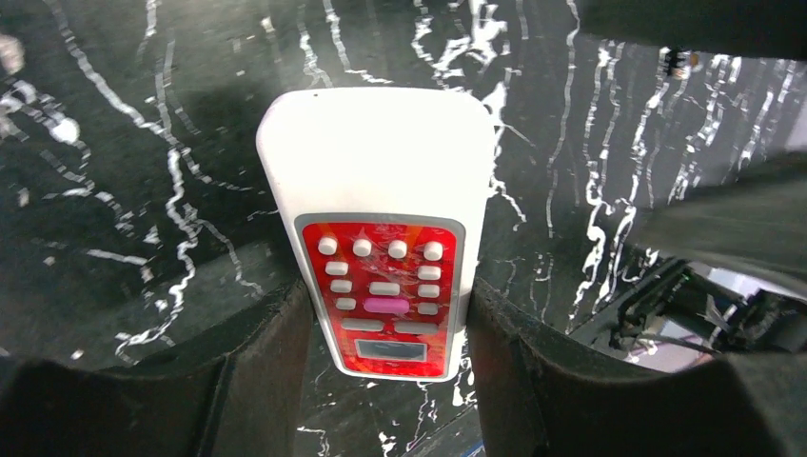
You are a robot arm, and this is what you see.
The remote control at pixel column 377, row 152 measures 5.0 centimeters across.
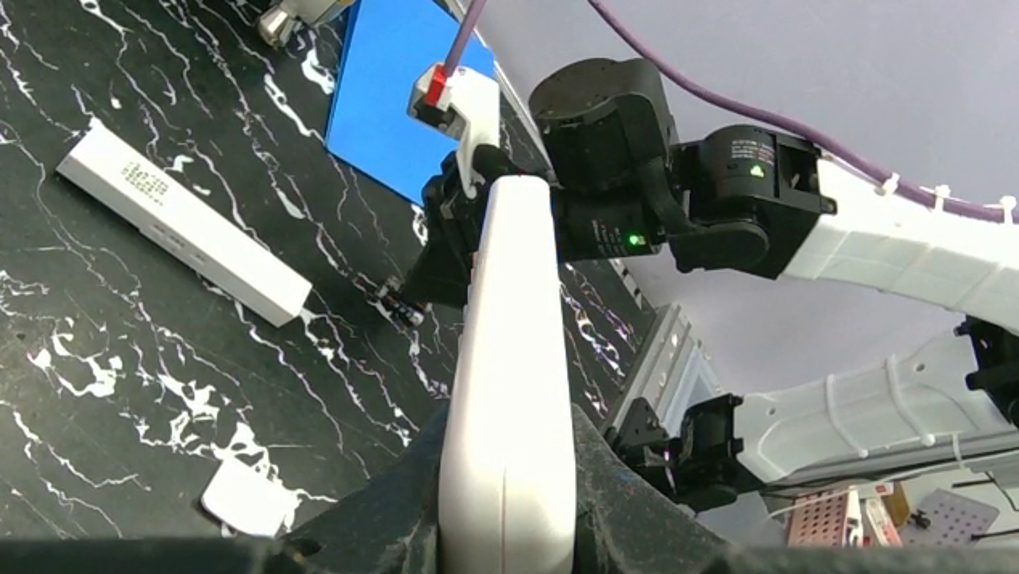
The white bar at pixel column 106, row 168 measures 3.4 centimeters across.
